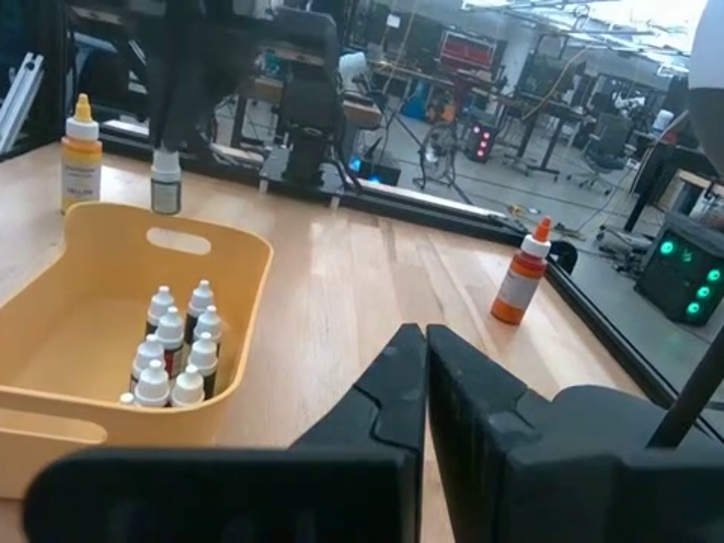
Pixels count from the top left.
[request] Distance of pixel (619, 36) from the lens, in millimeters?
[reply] ~3390mm.
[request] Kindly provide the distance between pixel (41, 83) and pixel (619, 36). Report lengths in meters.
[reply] ~3.804m.
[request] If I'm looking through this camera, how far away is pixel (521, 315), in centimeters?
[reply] ~53.2cm.
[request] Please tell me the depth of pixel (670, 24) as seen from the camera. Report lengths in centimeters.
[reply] ~334.3cm.
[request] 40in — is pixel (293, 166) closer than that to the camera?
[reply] Yes.
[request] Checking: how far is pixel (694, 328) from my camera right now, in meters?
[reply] ~2.744m.
